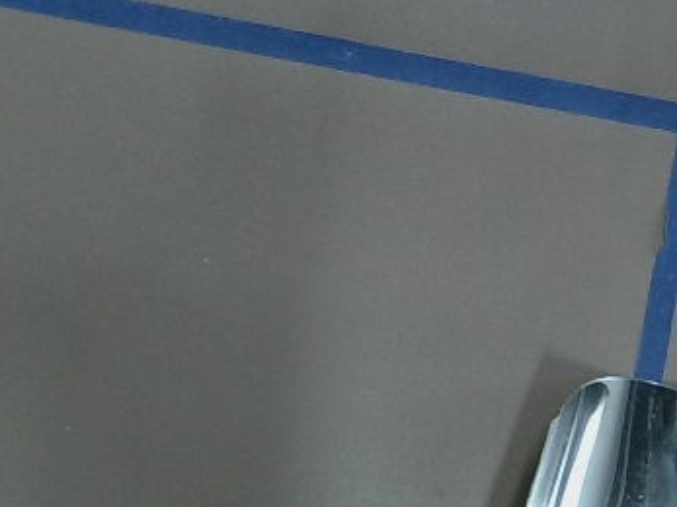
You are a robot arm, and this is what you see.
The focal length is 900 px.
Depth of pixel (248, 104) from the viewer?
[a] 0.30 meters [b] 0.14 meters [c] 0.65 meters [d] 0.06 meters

a

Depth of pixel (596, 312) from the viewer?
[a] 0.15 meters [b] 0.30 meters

b

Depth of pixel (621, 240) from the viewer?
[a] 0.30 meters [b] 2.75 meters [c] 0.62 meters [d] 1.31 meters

a

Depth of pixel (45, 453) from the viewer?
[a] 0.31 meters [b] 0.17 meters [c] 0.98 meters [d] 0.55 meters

a

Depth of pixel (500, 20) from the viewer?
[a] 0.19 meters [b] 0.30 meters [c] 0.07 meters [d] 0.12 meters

b

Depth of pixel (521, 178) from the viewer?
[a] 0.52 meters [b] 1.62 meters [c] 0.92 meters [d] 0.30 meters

d

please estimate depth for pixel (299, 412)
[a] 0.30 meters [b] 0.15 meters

a

